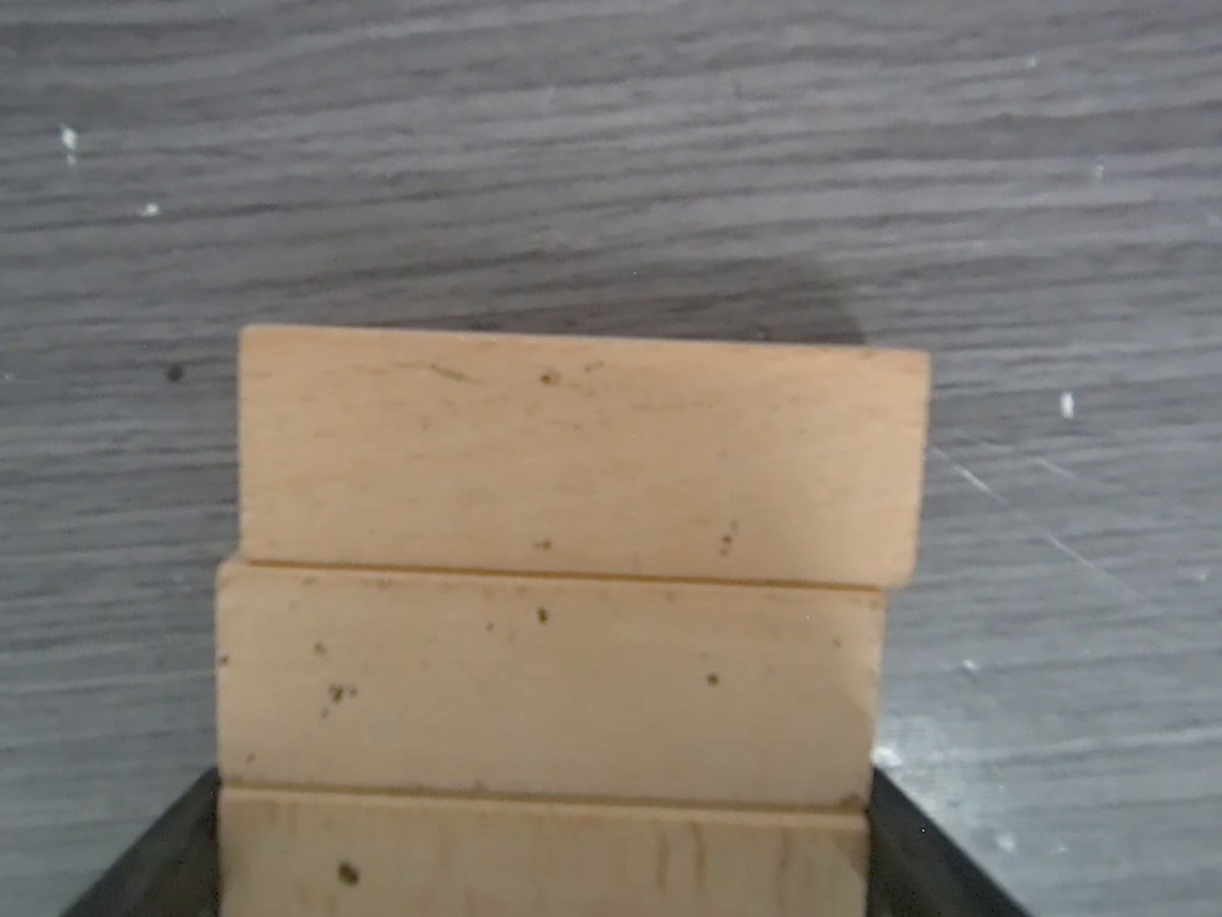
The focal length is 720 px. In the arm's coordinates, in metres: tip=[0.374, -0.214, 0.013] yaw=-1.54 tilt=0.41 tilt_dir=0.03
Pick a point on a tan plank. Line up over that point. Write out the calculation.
Tan plank: at (395, 681)
Where the gripper would land: (520, 821)
Error right in the picture ≈ -0.013 m
Error up in the picture ≈ 0.025 m
Picture right, in the arm's axes = (cos(yaw), sin(yaw)) = (cos(-1.54), sin(-1.54)) = (0.031, -1.000)
Picture up, in the arm's axes = (-sin(yaw), cos(yaw)) = (1.000, 0.031)
Move = error right × picture right + error up × picture up = -0.013 × (0.031, -1.000) + 0.025 × (1.000, 0.031) = (0.025, 0.014) m
Goal = tip + move = (0.374, -0.214) + (0.025, 0.014) = (0.399, -0.200) m
Length of the move = √(0.025² + 0.014²) = 0.029 m
Lined up before moving (within 0.02 m)? 0.029 ≥ 0.02, so no
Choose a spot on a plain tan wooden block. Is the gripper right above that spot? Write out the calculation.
Plain tan wooden block: at (432, 449)
Where the gripper would land: (520, 821)
Error right in the picture ≈ -0.010 m
Error up in the picture ≈ 0.048 m
Picture right, in the arm's axes = (cos(yaw), sin(yaw)) = (cos(-1.54), sin(-1.54)) = (0.031, -1.000)
Picture up, in the arm's axes = (-sin(yaw), cos(yaw)) = (1.000, 0.031)
Move = error right × picture right + error up × picture up = -0.010 × (0.031, -1.000) + 0.048 × (1.000, 0.031) = (0.048, 0.011) m
Goal = tip + move = (0.374, -0.214) + (0.048, 0.011) = (0.422, -0.203) m
Length of the move = √(0.048² + 0.011²) = 0.049 m
Lined up (within 0.02 m)? 0.049 ≥ 0.02, so no
